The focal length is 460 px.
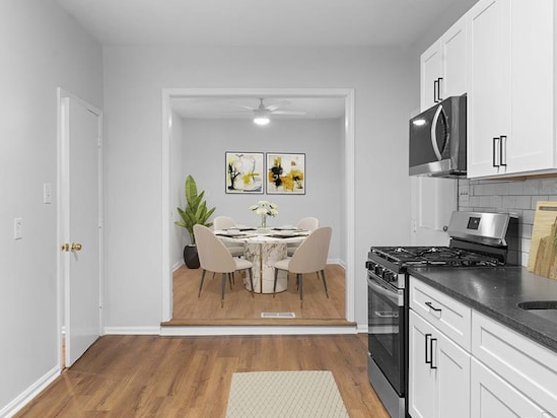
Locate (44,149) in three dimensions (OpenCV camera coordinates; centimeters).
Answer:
(-155, -39, 300)

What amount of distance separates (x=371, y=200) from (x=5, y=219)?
2869 mm

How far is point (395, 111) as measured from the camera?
4131 mm

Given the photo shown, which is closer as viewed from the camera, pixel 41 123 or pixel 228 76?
pixel 41 123

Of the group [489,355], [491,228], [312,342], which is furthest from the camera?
[312,342]

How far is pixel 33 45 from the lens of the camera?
2869 millimetres

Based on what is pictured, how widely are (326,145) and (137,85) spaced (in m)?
4.35

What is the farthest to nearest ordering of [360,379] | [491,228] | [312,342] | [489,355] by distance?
[312,342] → [360,379] → [491,228] → [489,355]

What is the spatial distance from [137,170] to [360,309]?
7.78 feet

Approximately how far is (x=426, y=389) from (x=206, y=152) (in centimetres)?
629

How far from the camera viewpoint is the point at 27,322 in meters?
2.78

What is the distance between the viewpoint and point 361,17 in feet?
11.4

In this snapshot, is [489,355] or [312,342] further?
[312,342]

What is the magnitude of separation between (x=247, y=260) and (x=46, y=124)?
3117 millimetres

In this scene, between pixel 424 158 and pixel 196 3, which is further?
pixel 196 3

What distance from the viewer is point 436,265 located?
232cm

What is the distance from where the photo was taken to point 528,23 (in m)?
1.81

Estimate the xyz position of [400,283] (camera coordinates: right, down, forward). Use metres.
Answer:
(0.63, 0.38, 2.36)

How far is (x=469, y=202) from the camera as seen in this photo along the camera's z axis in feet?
9.94

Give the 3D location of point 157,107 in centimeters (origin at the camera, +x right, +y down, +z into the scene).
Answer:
(-108, -91, 407)

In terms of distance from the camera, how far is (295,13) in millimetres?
3387

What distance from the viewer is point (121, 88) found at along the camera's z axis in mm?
4063

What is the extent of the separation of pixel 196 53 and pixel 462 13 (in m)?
2.20
